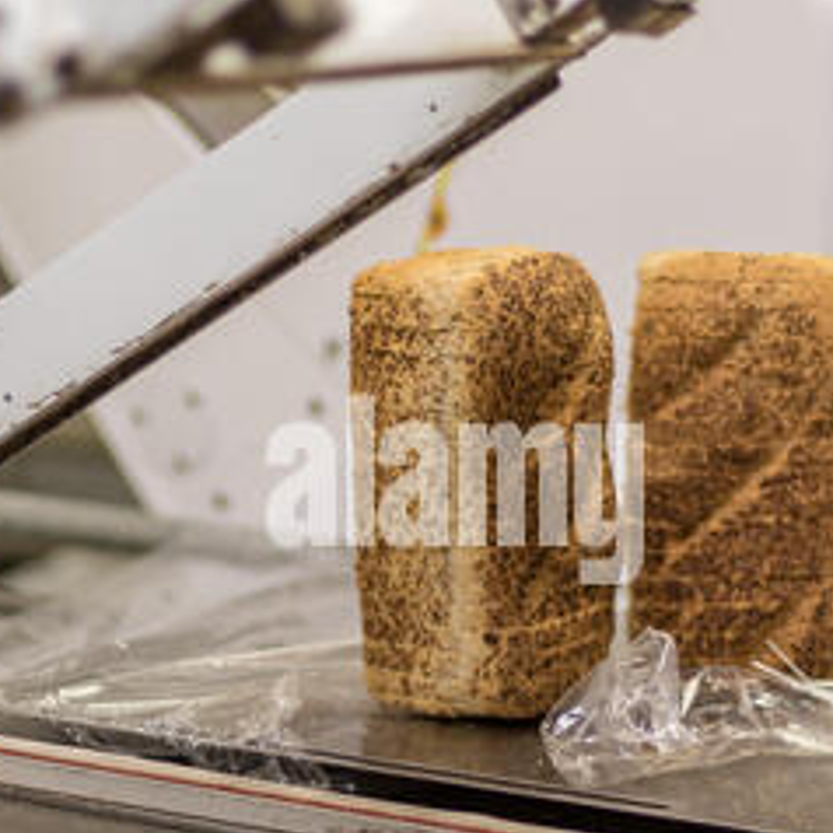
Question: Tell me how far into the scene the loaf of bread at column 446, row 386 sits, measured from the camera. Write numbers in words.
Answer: One hundred seventy-six centimetres.

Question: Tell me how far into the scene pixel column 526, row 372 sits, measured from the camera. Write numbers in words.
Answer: One hundred seventy-eight centimetres.

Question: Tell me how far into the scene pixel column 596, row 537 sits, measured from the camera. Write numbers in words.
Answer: One hundred eighty-two centimetres.

